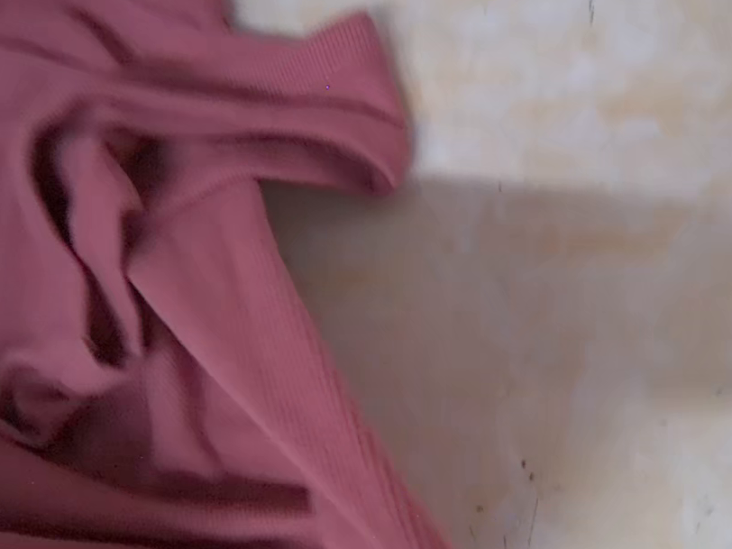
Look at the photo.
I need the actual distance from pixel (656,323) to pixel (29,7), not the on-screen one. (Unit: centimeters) approx. 29.5 centimeters
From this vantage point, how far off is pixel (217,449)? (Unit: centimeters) approx. 23.9 centimeters
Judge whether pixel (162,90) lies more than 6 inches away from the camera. yes
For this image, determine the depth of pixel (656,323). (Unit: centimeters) approx. 21.0 centimeters
